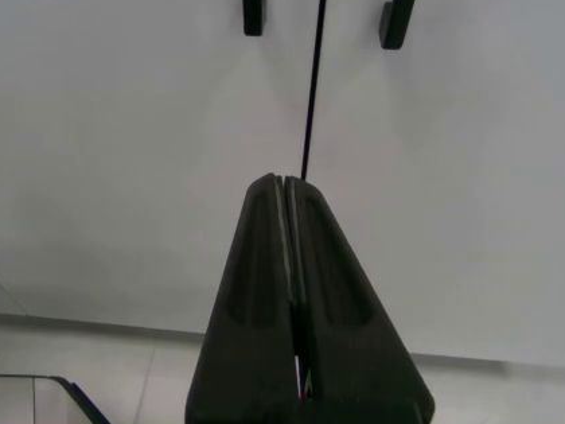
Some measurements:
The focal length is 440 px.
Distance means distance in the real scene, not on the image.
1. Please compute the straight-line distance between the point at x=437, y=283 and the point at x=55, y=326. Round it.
63 centimeters
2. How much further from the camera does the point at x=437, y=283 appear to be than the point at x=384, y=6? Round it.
27 centimeters
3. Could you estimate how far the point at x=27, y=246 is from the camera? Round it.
49 centimeters
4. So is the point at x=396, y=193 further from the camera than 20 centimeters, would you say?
Yes
